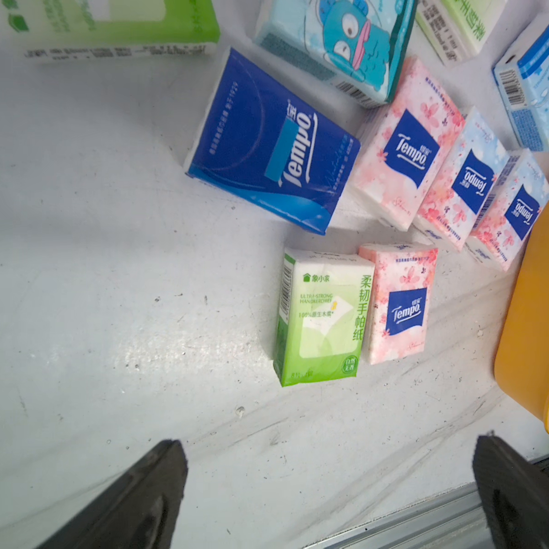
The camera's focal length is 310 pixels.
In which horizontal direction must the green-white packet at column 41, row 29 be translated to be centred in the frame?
right
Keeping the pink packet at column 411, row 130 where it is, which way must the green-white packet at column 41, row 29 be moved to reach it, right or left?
right
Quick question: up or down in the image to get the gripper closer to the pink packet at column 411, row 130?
up
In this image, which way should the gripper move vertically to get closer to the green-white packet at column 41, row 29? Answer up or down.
up
